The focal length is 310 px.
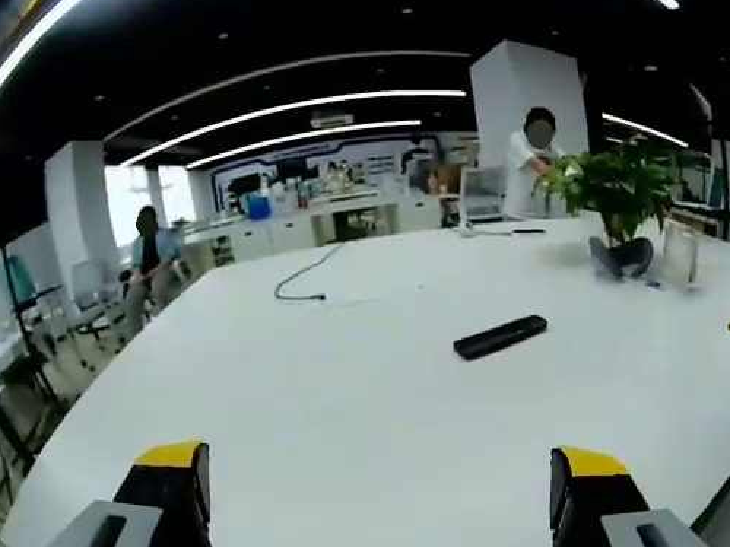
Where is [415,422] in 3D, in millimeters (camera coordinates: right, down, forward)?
(50, 151, 286)

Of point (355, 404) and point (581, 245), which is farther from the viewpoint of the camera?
point (581, 245)

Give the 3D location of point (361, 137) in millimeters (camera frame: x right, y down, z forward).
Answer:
(-87, -2331, 4948)

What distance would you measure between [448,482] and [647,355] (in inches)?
12.94

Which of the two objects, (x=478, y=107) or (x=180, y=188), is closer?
(x=478, y=107)

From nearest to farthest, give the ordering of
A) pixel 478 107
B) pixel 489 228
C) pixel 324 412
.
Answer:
1. pixel 324 412
2. pixel 489 228
3. pixel 478 107

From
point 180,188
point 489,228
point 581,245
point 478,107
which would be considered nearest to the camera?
point 581,245

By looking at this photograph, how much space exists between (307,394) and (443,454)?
185 mm

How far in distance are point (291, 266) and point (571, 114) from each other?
2.996 m

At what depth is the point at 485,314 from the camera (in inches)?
18.89

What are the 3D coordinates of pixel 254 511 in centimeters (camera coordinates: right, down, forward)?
(-10.1, 20.3, 19.7)

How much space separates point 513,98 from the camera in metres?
2.353

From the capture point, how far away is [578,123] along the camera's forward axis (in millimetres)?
2242

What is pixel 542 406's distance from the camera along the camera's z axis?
0.867ft

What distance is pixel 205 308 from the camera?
71.1 cm

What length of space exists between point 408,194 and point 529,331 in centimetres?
254.3

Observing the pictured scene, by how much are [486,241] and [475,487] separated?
829 mm

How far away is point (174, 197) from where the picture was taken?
438.5cm

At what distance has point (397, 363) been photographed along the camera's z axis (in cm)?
39.2

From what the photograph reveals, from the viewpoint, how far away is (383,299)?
1.961 ft

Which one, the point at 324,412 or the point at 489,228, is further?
the point at 489,228

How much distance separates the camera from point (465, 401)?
300 millimetres

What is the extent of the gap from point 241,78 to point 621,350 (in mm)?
3955
